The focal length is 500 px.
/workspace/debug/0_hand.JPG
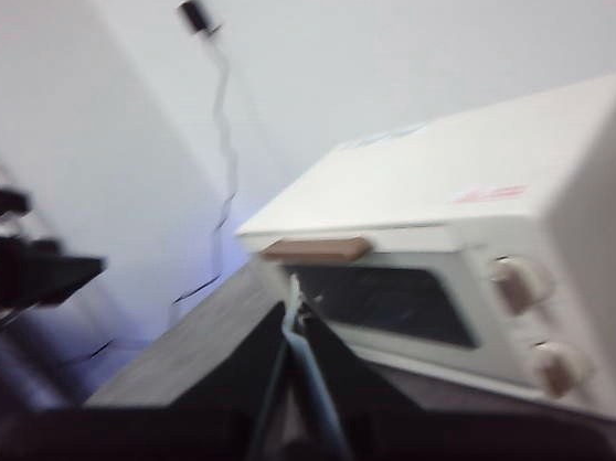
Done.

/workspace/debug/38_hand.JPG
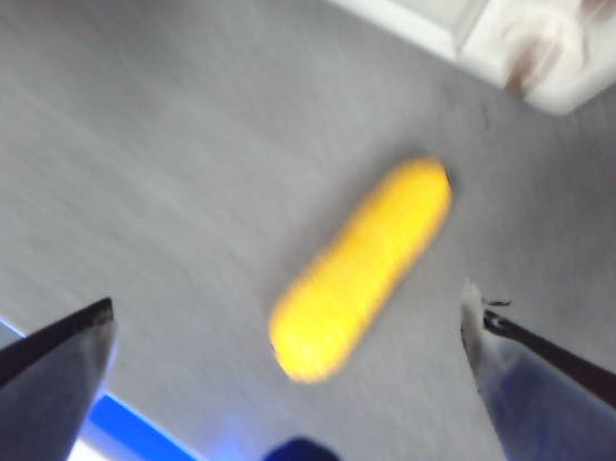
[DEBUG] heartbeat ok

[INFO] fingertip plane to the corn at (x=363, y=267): 11 cm.
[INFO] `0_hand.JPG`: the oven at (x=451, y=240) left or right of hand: Right.
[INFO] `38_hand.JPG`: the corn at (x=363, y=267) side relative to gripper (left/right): Right.
